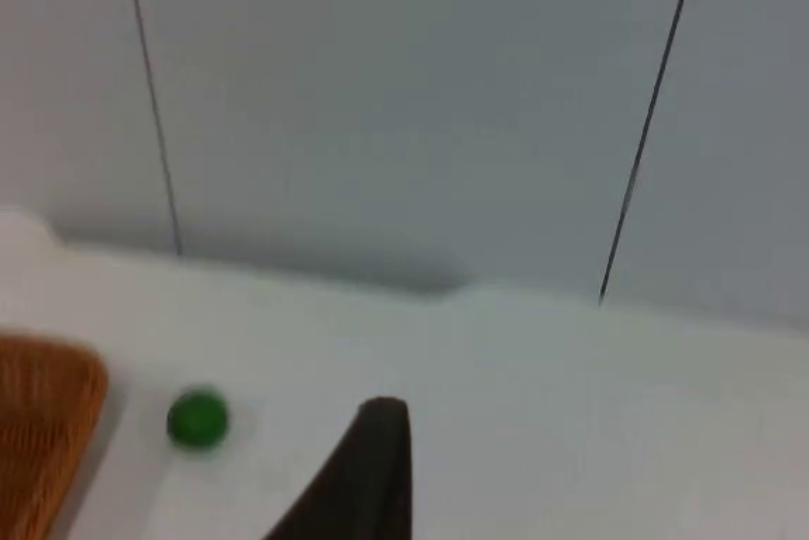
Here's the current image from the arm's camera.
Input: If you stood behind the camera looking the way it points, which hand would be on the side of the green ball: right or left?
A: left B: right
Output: A
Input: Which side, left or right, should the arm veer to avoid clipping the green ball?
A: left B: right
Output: B
